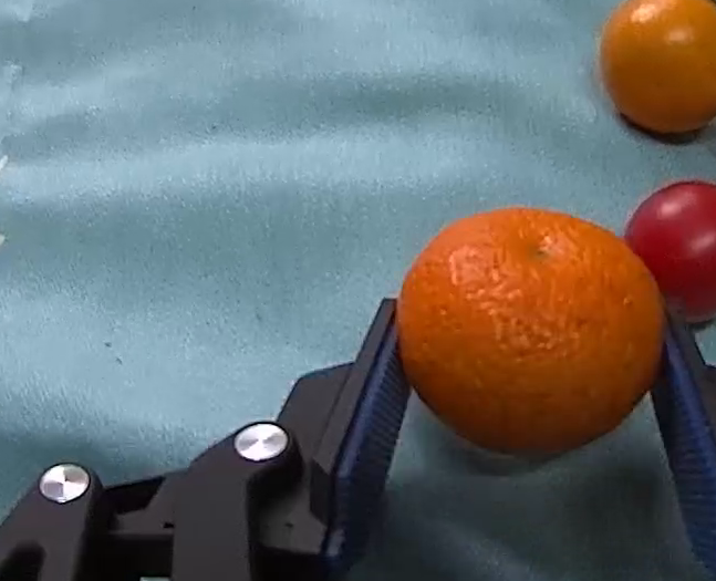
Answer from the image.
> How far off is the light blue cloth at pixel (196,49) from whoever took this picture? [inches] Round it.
7 inches
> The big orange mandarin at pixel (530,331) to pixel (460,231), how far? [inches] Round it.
1 inch
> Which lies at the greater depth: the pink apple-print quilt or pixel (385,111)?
Pink apple-print quilt not found
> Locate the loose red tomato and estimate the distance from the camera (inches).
(694,248), 5 inches
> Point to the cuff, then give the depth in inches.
Cuff not visible
